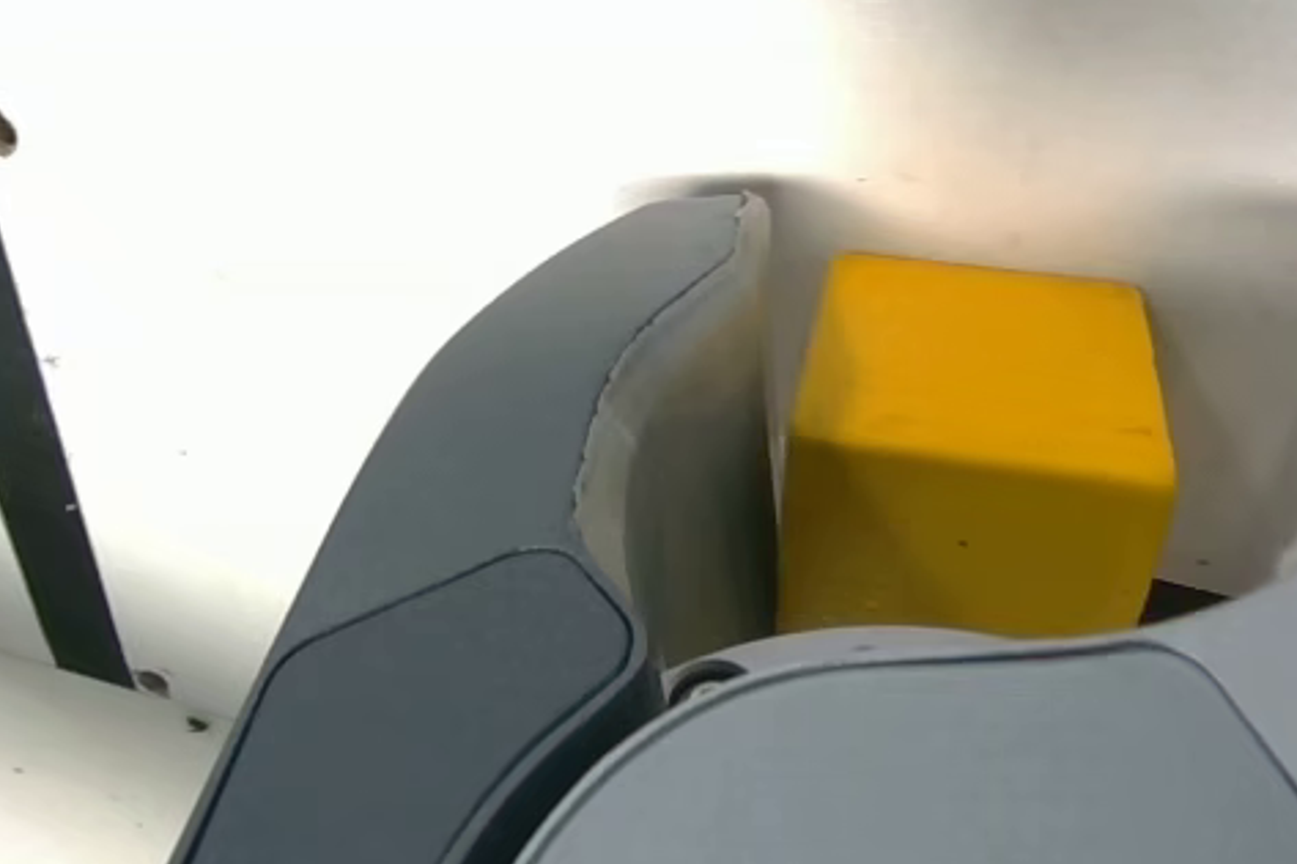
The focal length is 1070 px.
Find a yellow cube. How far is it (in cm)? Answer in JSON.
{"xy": [980, 442], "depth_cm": 11.1}
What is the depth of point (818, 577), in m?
0.120
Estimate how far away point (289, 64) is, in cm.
14.6
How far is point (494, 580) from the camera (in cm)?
7.4
